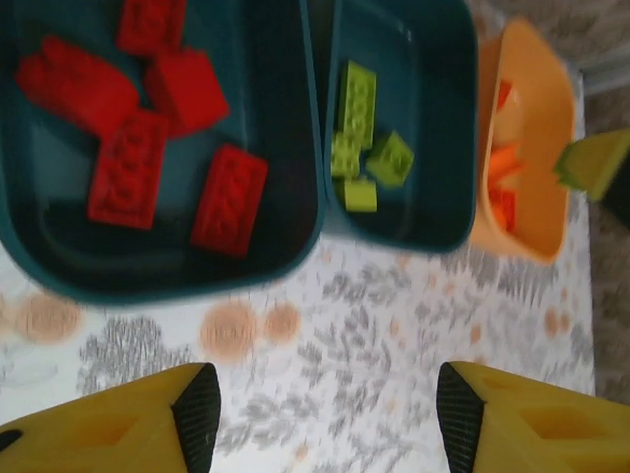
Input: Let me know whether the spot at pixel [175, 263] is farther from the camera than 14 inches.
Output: no
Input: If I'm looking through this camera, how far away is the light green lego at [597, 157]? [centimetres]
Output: approx. 19.2 centimetres
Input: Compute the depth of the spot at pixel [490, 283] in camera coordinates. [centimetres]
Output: approx. 47.8 centimetres
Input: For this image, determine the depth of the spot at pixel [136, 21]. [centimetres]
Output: approx. 24.2 centimetres
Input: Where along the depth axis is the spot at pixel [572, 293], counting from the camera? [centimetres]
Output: approx. 60.3 centimetres
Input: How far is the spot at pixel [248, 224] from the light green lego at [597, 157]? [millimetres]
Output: approx. 196 millimetres
